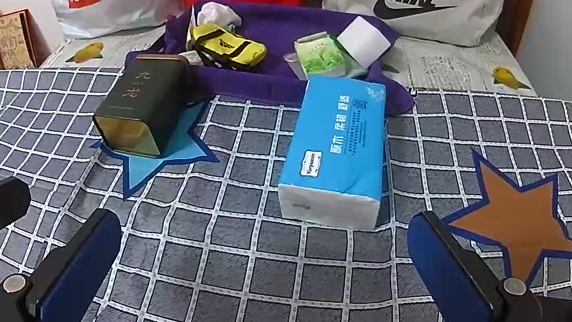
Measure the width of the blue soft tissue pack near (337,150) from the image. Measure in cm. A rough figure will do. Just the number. 9
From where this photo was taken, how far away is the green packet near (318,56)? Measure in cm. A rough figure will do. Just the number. 44
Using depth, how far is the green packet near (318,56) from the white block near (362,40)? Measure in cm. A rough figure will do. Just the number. 6
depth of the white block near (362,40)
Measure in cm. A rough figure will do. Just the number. 42
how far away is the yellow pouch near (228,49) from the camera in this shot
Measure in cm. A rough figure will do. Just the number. 47
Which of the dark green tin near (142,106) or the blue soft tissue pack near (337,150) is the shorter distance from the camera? blue soft tissue pack
